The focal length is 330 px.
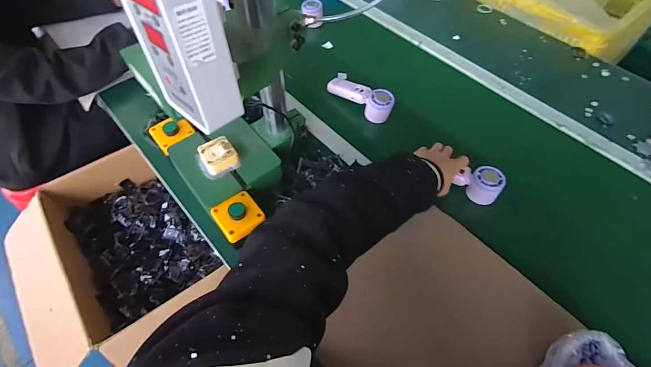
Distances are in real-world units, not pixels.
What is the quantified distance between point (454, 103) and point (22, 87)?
0.99 meters

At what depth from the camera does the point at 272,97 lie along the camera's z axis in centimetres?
57.7

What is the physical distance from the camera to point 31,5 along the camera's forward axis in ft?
2.89

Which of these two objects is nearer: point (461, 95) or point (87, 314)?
point (87, 314)

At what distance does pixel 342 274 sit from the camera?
346 millimetres

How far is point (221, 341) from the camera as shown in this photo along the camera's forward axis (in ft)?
0.70

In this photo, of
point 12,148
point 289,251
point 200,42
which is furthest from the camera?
point 12,148

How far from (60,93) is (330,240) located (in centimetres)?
73.9

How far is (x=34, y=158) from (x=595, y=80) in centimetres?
143.4

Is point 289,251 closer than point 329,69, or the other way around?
point 289,251

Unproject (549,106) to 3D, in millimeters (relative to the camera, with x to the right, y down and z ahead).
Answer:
(533, -183, 782)

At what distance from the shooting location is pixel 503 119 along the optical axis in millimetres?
833

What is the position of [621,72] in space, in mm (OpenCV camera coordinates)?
(774, -291, 857)

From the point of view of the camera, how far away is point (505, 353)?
0.48 m

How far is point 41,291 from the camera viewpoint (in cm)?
71.7

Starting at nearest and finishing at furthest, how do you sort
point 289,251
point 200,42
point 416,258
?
point 200,42 < point 289,251 < point 416,258

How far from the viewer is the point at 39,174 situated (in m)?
0.86

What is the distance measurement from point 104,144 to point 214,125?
87.1 centimetres

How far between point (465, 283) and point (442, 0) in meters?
0.92

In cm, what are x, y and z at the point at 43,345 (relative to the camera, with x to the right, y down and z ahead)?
(-57.1, 32.8, 68.8)

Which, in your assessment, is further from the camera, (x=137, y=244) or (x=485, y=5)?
(x=485, y=5)

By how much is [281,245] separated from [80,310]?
23.95 inches

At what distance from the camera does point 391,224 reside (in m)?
0.46
